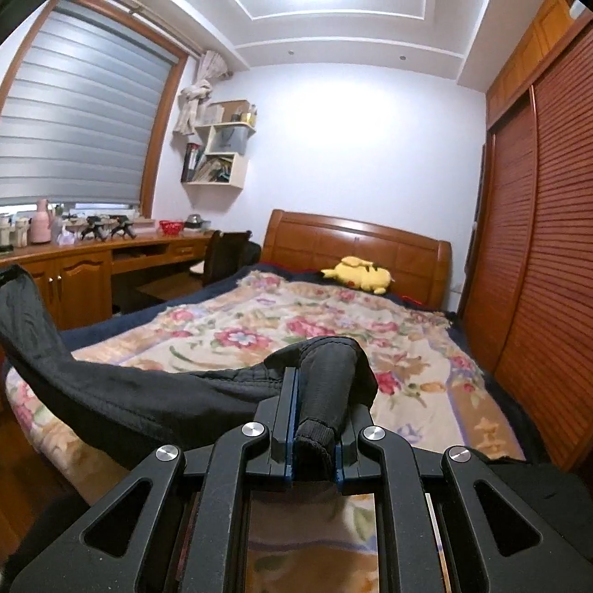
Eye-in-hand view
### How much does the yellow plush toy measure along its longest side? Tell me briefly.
around 0.41 meters

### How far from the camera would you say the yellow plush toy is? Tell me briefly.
It's 1.89 meters away.

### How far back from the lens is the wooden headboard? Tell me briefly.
Approximately 2.08 meters.

